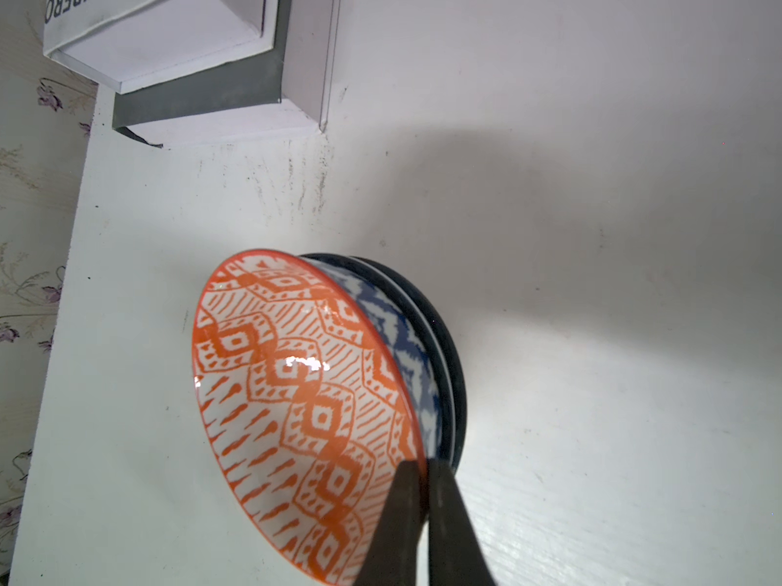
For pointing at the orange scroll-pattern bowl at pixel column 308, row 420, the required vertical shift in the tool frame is down.
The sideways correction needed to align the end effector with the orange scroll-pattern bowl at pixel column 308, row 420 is 0.052 meters left.
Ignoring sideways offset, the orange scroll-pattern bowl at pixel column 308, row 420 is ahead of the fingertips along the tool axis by 0.051 meters.
